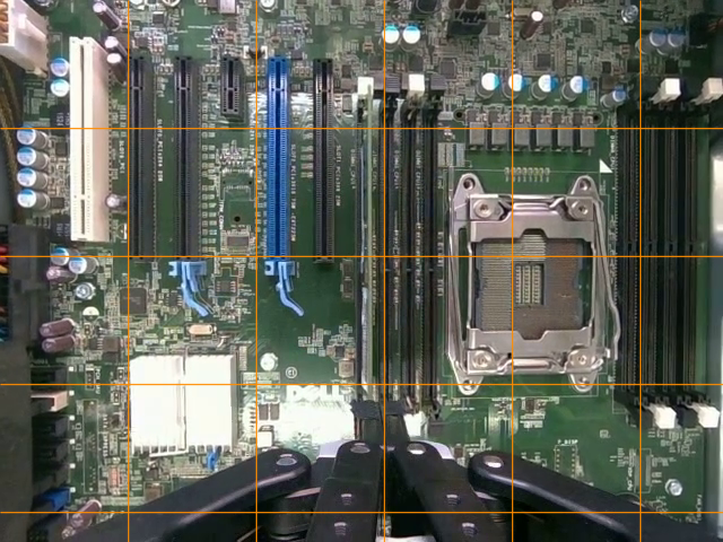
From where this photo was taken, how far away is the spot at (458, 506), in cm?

I'd estimate 8.2 centimeters.

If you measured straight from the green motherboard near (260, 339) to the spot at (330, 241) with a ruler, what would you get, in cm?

Roughly 5.6 centimeters in a straight line.

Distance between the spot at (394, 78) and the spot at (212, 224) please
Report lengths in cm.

Roughly 10.3 centimeters.

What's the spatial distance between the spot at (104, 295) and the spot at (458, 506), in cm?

Looks like 18.3 centimeters.

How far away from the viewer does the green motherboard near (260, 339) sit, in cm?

Its depth is about 20.5 centimeters.

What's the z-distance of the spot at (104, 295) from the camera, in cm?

I'd estimate 20.2 centimeters.

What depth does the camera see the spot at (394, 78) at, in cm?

Somewhere near 18.7 centimeters.

